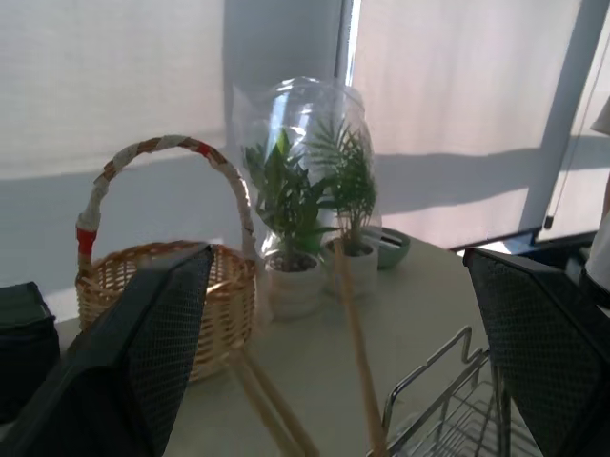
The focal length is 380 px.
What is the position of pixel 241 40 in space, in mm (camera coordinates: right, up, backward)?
(-121, 362, -715)

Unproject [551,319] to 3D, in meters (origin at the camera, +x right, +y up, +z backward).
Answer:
(0.046, -0.017, -0.069)

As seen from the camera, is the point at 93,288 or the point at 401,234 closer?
the point at 93,288

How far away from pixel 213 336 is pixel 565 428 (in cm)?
36.7

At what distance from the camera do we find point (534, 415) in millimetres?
73

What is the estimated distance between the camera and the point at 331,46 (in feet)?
2.69

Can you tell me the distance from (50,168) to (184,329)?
0.66m

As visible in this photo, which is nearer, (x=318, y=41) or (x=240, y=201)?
(x=240, y=201)

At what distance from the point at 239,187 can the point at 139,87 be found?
0.35m

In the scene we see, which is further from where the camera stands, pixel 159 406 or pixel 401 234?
pixel 401 234

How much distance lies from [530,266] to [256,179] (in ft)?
1.54

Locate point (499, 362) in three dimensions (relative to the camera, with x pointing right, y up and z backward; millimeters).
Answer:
(45, -30, -85)

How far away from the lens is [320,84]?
52.0cm

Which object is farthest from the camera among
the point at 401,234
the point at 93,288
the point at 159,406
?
the point at 401,234

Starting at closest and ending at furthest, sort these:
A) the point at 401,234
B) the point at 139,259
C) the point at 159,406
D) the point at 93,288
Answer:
the point at 159,406 → the point at 93,288 → the point at 139,259 → the point at 401,234

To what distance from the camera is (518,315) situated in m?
0.08

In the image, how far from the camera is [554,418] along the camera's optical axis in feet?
0.22

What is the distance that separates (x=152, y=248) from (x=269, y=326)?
0.626 ft

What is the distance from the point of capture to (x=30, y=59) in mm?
558

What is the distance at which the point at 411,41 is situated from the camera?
39.24 inches

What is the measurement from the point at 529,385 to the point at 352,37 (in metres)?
0.94

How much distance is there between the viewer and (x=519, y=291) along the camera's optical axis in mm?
78

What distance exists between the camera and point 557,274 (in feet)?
0.24
